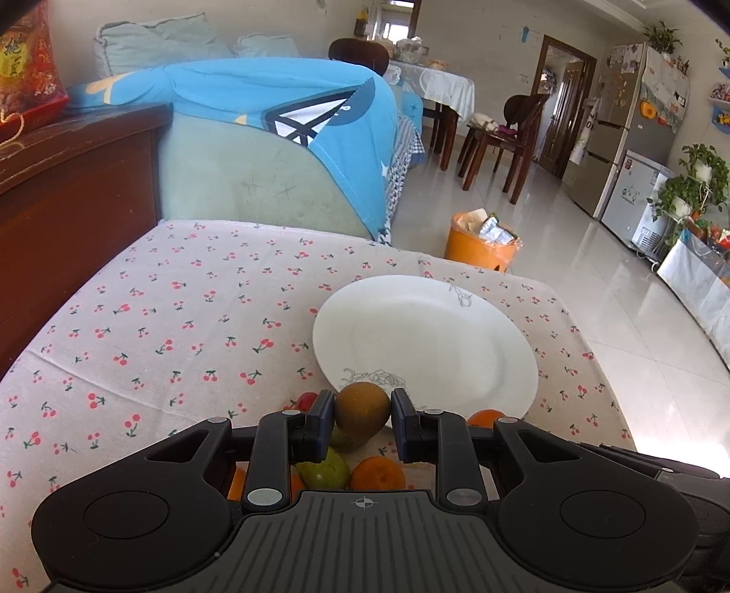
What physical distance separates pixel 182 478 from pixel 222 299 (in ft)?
0.90

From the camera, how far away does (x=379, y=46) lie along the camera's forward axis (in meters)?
1.53

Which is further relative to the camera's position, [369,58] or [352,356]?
[369,58]

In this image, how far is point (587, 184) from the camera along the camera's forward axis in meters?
2.56

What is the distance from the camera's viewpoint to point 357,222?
1.379 feet

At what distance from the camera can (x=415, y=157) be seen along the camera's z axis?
176.0 centimetres

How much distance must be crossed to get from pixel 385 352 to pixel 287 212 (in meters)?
0.24

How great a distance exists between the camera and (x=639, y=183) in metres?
1.81

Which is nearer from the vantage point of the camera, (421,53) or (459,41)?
(421,53)

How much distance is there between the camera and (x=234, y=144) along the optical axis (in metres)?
0.37

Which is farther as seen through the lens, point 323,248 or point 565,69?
point 565,69

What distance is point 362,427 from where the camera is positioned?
0.14 meters

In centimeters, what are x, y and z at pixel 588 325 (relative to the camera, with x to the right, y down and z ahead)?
(83.2, 3.2, 108.0)

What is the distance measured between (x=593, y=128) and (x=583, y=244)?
1.68m

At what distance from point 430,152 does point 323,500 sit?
3.12 m

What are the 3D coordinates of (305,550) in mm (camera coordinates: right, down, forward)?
(-10, 39, 47)

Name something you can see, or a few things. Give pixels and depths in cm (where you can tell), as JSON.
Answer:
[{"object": "white plate", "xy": [429, 338], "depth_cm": 31.2}, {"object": "green pear", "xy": [323, 469]}, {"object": "wooden cabinet", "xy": [68, 192]}, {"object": "orange bin", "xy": [481, 241], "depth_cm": 76.4}, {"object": "red fruit", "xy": [305, 401]}, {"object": "brown kiwi", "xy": [363, 414], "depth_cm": 13.8}]

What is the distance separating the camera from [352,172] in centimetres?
37.9
